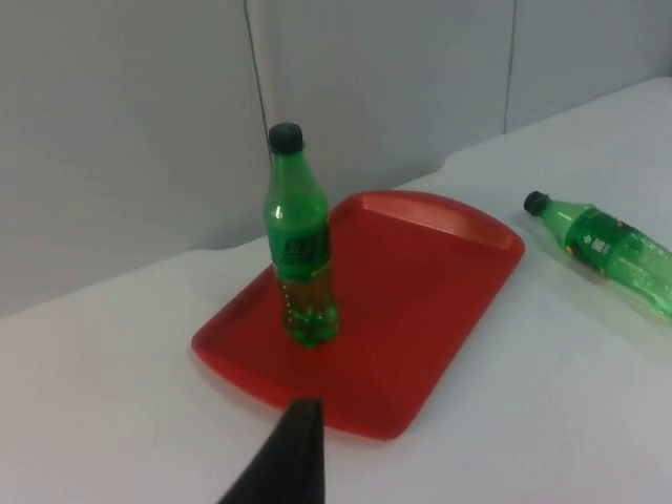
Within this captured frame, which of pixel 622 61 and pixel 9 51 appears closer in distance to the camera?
pixel 9 51

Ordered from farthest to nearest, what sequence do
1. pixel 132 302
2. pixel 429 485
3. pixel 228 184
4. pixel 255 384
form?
pixel 228 184
pixel 132 302
pixel 255 384
pixel 429 485

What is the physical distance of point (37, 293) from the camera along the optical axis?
766 mm

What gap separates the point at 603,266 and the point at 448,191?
26.0 cm

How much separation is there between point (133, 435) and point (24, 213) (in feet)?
0.919

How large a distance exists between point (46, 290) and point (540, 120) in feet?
2.601

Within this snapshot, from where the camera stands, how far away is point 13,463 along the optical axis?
59.5 centimetres

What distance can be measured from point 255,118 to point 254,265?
18.2 cm

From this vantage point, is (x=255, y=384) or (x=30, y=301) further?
(x=30, y=301)

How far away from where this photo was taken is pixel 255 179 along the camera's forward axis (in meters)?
0.840

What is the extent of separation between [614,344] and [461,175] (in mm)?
370

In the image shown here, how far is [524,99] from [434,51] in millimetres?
223

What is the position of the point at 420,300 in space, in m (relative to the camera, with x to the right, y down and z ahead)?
(0.091, 0.042, 0.731)

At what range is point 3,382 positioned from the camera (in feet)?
2.219

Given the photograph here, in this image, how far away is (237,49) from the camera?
28.98 inches

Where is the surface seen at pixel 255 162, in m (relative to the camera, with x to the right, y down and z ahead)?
(-0.109, -0.130, 0.826)

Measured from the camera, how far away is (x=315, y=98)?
822mm

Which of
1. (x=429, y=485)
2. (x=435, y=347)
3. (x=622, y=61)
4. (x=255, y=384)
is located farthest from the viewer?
(x=622, y=61)

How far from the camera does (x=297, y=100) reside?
0.810 m

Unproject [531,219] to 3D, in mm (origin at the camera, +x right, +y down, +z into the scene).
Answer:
(252, -57, 852)

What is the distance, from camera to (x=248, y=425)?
2.009 feet

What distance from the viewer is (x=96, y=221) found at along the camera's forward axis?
756 mm

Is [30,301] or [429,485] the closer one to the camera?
[429,485]
